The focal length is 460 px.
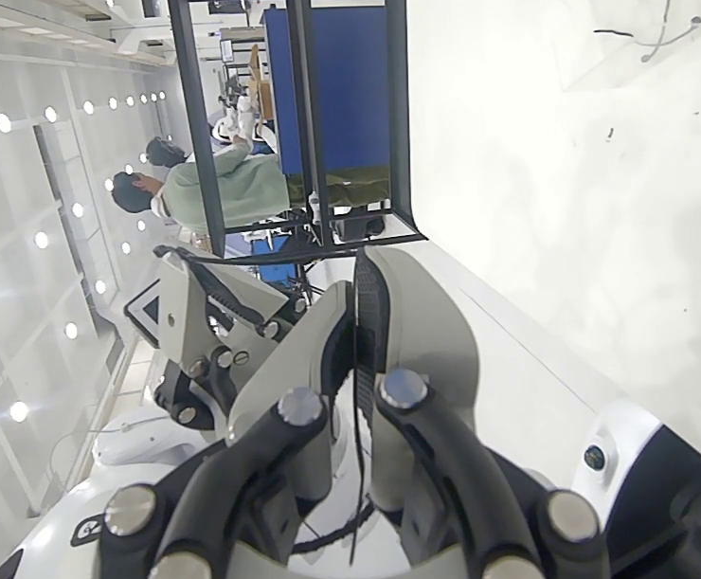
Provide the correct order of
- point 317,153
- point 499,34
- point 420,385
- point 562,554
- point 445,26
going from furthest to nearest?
point 317,153 → point 445,26 → point 499,34 → point 420,385 → point 562,554

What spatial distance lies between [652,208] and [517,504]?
341mm

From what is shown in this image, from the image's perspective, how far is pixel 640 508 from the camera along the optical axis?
0.842 meters

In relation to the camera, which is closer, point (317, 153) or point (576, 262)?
point (576, 262)

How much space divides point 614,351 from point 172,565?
1.365 feet

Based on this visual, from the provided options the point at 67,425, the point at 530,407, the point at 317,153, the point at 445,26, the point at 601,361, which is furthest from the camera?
the point at 67,425

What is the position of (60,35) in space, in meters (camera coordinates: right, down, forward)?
(-3.409, -3.015, 5.081)

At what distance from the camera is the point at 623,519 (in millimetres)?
857

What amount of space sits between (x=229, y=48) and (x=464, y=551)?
618.4cm

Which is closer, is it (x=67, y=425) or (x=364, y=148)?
(x=364, y=148)

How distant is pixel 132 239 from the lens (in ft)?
21.079

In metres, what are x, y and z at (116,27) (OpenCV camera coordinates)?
(-3.049, -3.479, 5.738)

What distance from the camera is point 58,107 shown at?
5605 millimetres

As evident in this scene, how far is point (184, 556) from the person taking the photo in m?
0.064

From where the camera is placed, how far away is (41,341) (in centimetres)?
498.6

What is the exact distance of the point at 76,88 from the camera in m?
5.705

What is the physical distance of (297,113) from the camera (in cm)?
150.2

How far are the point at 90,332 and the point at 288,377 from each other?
6.734 m

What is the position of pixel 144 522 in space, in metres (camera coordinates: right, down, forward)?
(-0.033, 0.038, 0.073)

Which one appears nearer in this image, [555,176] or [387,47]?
[555,176]

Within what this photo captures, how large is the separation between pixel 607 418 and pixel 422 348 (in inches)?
38.58

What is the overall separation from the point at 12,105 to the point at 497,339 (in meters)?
5.916

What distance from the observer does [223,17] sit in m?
5.331
